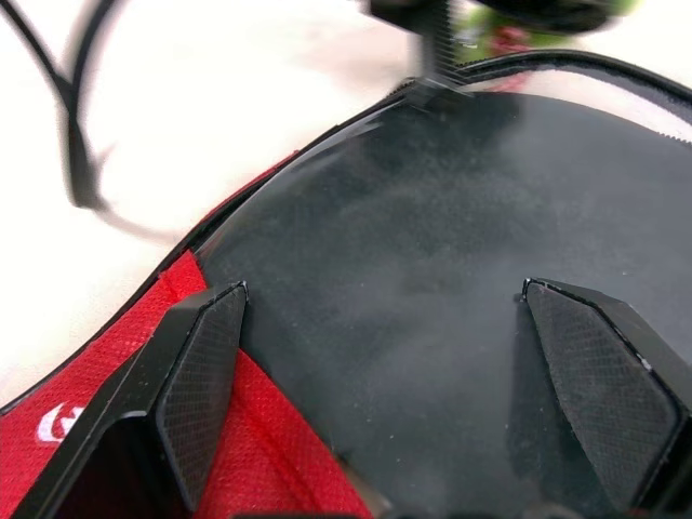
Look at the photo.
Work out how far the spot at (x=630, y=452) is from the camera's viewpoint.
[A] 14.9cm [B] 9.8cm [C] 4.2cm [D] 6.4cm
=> [D]
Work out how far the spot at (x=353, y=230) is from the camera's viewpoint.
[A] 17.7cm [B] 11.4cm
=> [B]
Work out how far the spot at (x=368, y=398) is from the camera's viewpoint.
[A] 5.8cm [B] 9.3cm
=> [B]
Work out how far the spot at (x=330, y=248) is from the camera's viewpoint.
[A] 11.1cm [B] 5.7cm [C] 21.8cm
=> [A]
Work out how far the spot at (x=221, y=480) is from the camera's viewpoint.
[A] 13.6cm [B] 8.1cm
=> [B]
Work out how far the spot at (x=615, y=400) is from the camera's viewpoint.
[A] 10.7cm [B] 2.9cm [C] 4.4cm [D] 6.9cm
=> [D]
